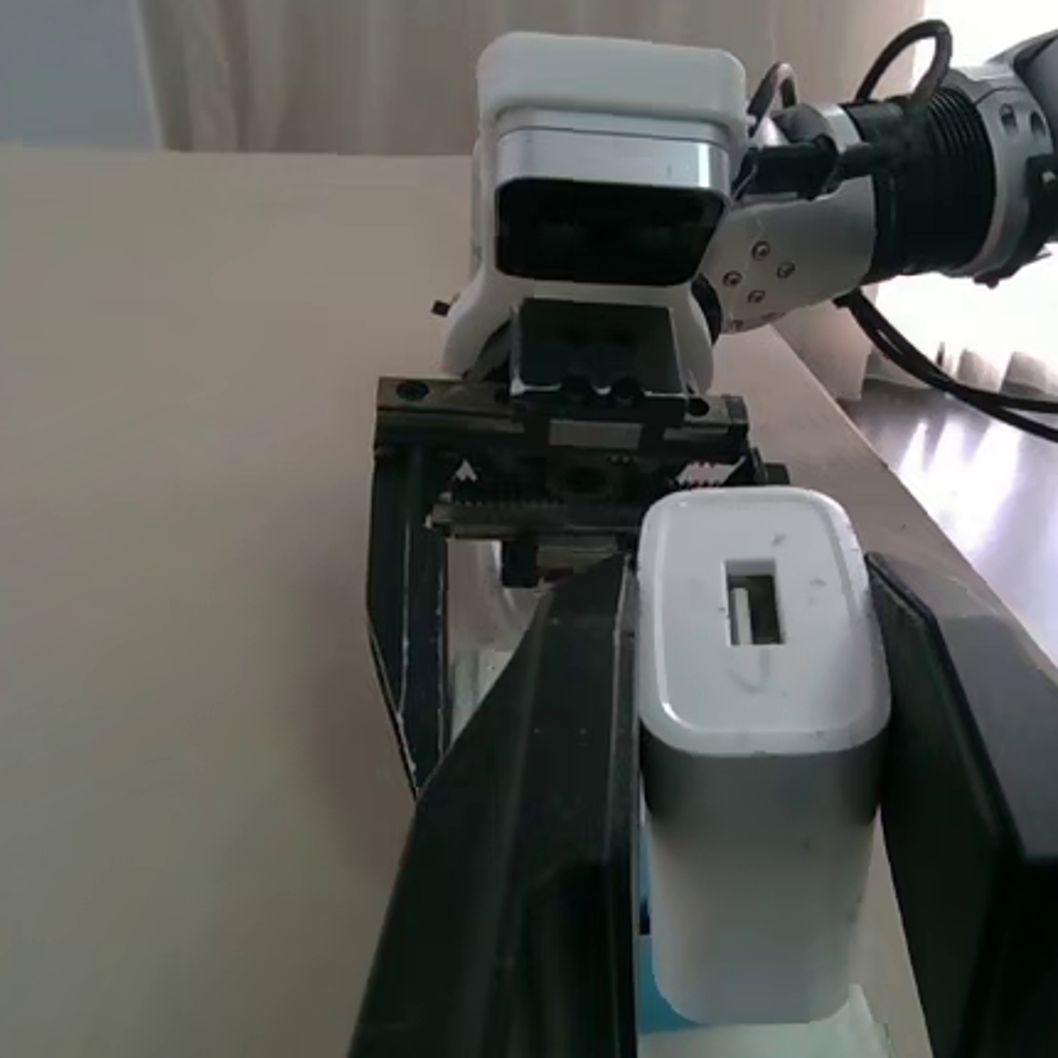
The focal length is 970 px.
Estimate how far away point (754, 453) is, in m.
0.225
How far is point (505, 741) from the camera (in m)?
0.068
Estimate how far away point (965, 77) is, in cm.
30.1
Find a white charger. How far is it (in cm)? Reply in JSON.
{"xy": [756, 736], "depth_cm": 8.0}
